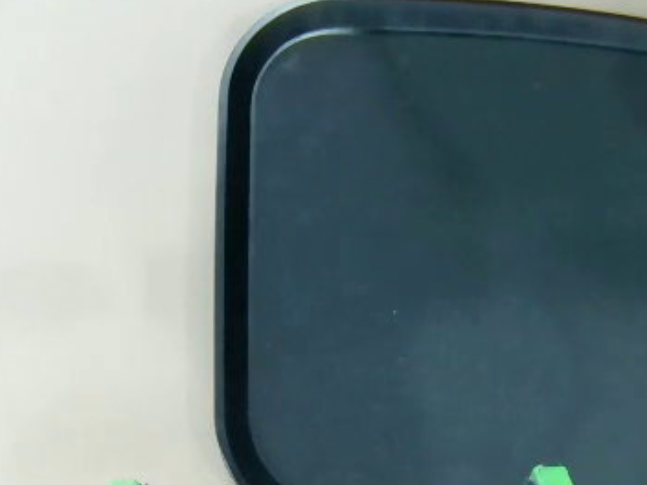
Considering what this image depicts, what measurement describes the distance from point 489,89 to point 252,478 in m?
0.226

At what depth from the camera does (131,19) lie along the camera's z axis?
0.342 meters

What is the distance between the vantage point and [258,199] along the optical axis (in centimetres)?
31.9

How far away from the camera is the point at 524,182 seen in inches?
12.74

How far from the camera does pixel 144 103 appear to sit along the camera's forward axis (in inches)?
13.07

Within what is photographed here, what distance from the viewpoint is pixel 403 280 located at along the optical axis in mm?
313

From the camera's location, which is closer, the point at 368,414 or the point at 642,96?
the point at 368,414

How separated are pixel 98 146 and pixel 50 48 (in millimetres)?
69

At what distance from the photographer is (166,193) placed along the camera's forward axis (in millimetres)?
323

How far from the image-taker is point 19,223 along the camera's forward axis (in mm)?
319

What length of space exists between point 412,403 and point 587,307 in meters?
0.100

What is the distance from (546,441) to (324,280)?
0.133 meters

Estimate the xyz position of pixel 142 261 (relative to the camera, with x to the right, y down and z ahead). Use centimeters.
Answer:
(-8.8, 0.8, 31.6)

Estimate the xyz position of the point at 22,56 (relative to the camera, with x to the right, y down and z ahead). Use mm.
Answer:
(-167, -107, 337)

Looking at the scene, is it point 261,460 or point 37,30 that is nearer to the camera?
point 261,460

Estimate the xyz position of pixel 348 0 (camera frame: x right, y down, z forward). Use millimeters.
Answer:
(12, -126, 331)

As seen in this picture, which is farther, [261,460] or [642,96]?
[642,96]

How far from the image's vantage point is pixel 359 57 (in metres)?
0.335

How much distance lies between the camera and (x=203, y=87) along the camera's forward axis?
33.4cm

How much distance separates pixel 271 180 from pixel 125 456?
150 mm

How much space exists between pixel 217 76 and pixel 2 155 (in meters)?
0.122
